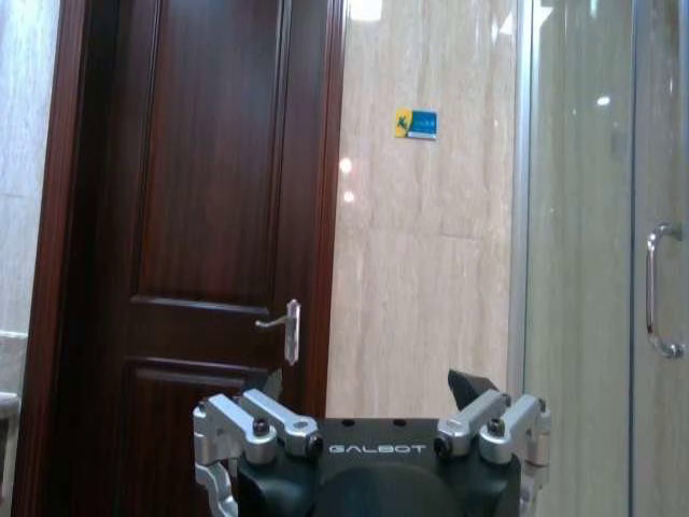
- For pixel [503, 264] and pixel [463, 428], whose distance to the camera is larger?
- Pixel [503, 264]
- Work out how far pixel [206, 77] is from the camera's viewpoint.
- 112.1cm
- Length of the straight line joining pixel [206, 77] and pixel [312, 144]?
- 38.8cm
